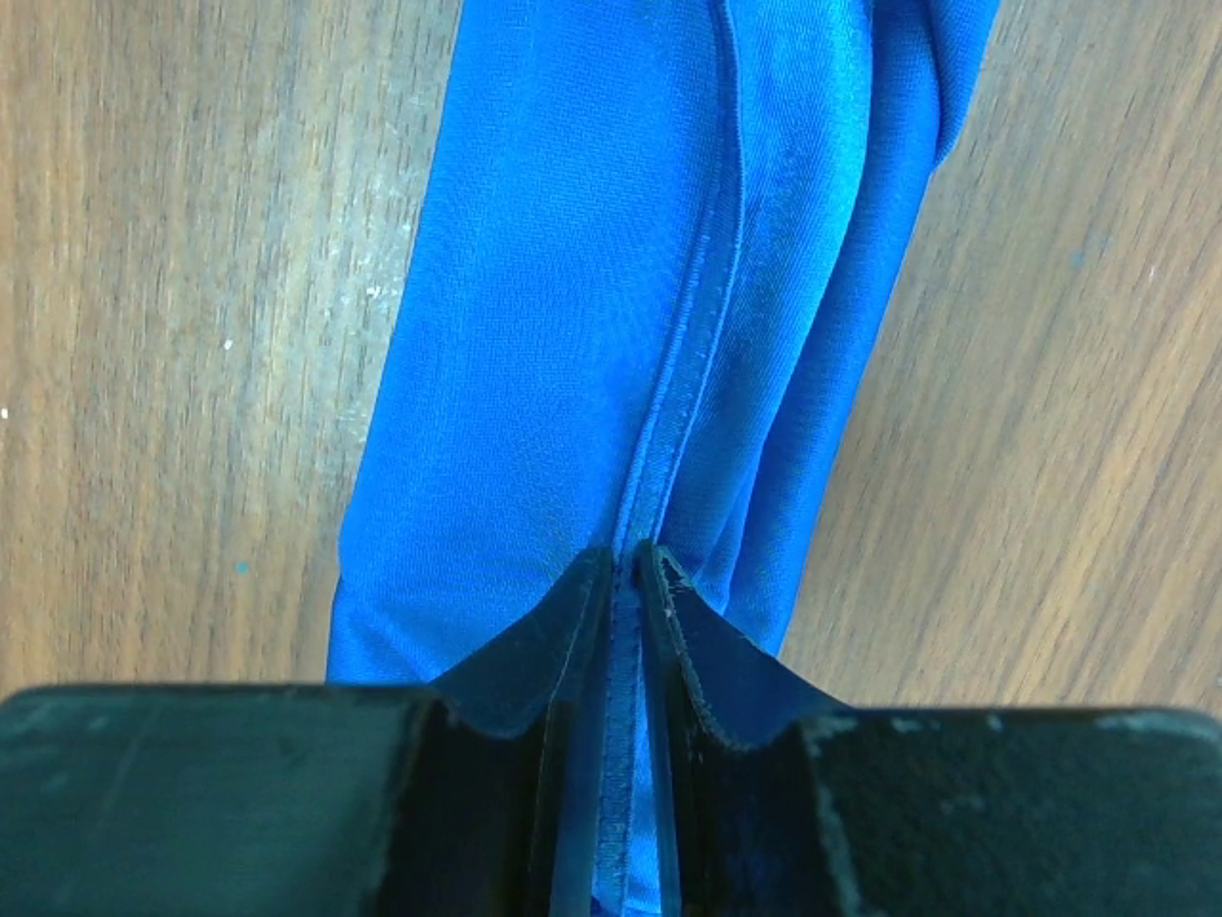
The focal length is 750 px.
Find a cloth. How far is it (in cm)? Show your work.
Pixel: (676, 186)
Opposite edges: (410, 282), (856, 386)
Size in the image = sqrt((856 - 410)**2 + (386 - 282)**2) = 458 px
Real size ~ 8.3 cm
Distance from the camera = focal length * real size / size in the image = 750 * 8.3 / 458 = 13.6 cm
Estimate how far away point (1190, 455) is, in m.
0.15
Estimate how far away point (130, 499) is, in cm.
15.1
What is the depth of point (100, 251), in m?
0.14
